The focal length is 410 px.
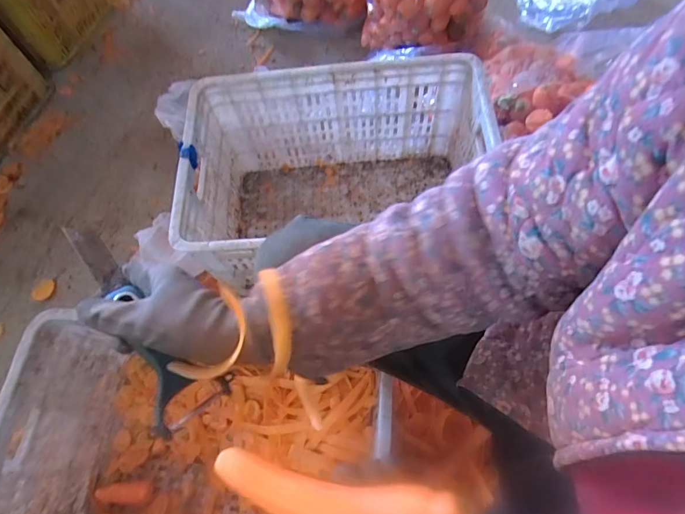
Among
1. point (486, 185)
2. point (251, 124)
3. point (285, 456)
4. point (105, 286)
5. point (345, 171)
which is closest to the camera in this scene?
point (486, 185)

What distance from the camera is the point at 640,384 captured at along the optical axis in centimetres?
18.6

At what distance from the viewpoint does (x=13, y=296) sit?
40.13 inches

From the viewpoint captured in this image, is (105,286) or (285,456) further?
(285,456)

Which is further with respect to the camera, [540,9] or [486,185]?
[540,9]

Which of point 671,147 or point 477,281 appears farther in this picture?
point 477,281

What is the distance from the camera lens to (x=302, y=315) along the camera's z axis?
296 millimetres

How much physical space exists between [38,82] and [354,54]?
1003 mm

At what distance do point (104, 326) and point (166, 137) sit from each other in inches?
38.76

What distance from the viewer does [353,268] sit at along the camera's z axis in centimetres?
29.7

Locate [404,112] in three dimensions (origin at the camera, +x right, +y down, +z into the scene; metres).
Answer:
(0.132, -0.308, 0.880)

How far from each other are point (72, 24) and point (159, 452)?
143.8cm

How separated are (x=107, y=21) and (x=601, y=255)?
1.90 metres

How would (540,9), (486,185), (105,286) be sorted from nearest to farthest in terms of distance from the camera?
(486,185)
(105,286)
(540,9)

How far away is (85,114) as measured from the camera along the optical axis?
47.86 inches

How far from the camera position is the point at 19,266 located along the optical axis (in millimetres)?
1032

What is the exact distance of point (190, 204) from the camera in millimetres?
703

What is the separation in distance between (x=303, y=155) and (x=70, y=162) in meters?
0.66

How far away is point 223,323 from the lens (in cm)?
30.9

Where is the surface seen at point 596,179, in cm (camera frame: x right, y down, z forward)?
(13.0, -4.0, 21.0)

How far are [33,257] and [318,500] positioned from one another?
1094 millimetres

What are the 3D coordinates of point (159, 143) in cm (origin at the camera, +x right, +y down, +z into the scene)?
(-51.4, -32.0, 115.5)

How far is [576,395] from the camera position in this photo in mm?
225
